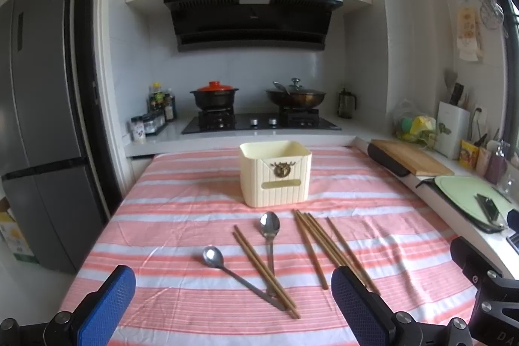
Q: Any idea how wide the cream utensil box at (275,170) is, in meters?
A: 0.164 meters
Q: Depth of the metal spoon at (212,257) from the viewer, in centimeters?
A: 39.2 centimeters
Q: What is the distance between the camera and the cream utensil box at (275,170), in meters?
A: 0.504 meters
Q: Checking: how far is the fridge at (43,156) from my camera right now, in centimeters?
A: 84.9 centimeters
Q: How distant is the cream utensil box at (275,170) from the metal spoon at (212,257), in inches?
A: 9.3 inches
